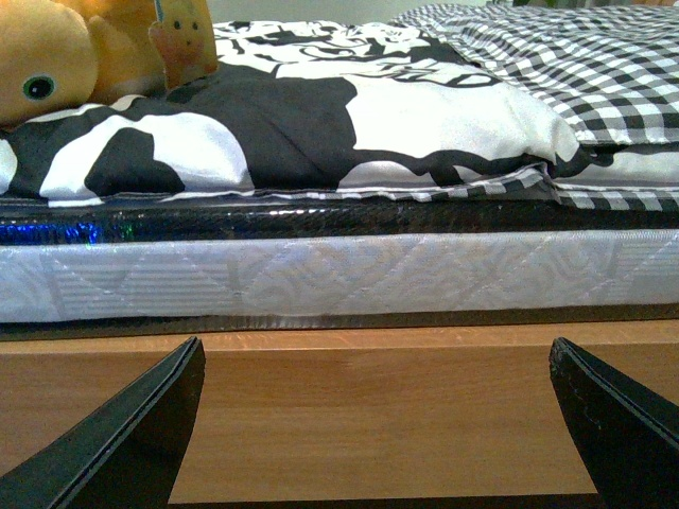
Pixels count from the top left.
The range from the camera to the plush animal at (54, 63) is 10.0in.
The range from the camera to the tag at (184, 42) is 12.3in.
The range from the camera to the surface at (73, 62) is 10.2in.
